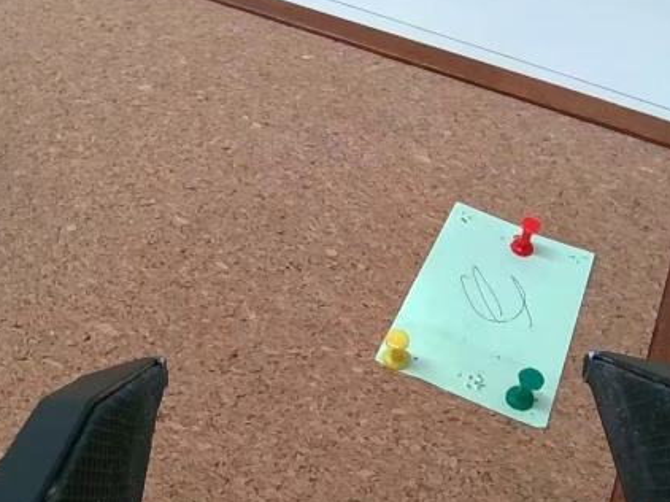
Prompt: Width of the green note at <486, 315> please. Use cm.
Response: My estimate is 5.1cm.

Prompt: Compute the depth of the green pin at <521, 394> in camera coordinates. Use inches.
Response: Approximately 6.7in.

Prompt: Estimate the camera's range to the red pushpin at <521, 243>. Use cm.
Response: It's roughly 21.2cm from the lens.

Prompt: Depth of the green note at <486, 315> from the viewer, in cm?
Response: Around 19.4cm.

